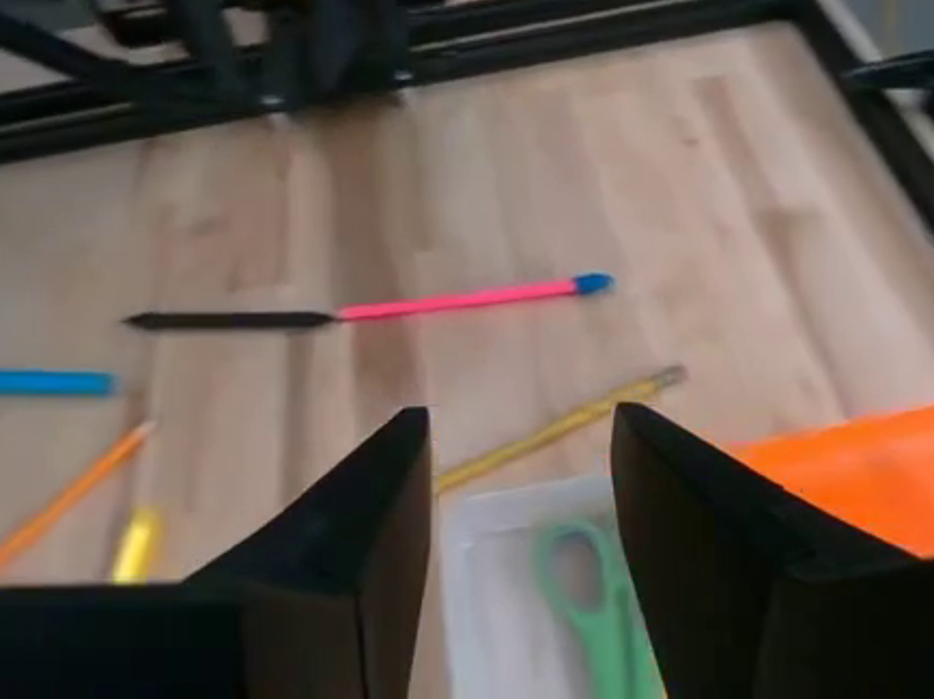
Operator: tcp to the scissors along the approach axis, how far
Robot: Around 15.1 centimetres
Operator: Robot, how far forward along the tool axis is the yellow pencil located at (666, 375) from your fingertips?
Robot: Around 26.1 centimetres
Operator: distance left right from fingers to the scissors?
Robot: Right by 5.9 centimetres
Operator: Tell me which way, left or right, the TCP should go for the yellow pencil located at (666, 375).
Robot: Right
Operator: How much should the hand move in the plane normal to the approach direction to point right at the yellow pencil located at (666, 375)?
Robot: Right by 11.1 centimetres, down by 11.5 centimetres
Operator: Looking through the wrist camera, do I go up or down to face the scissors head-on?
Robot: Down
